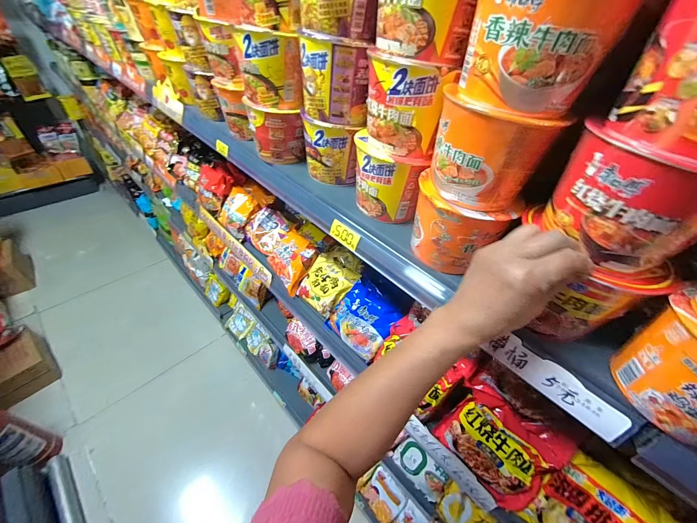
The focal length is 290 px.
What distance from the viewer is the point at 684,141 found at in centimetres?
20.1

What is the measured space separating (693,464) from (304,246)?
732 millimetres

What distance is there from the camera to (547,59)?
232mm

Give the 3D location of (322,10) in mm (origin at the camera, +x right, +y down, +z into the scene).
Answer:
(-34, -324, 379)

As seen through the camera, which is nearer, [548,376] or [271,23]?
[548,376]

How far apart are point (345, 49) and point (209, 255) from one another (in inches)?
47.51

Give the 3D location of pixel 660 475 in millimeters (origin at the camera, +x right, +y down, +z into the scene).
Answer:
(302, 207, 284)

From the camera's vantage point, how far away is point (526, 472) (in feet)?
1.576

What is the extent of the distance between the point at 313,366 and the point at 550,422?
0.734m

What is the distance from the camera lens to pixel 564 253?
24.6cm

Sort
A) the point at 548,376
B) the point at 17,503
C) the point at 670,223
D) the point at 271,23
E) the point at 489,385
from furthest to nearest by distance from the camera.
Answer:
the point at 17,503
the point at 489,385
the point at 271,23
the point at 548,376
the point at 670,223

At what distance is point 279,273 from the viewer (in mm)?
830

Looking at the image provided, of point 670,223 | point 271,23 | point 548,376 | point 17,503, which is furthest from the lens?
point 17,503

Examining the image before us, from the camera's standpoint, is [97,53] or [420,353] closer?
[420,353]

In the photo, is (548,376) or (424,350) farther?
(548,376)

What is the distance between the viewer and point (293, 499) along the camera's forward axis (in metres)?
0.236

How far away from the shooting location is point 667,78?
19.9 cm

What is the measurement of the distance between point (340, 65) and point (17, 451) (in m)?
1.801

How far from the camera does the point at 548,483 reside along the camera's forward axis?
473mm

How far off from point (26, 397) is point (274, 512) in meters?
1.993

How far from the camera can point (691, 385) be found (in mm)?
248

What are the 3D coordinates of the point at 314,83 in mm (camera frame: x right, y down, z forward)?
(-52, -270, 445)

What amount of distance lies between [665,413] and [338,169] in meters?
0.511
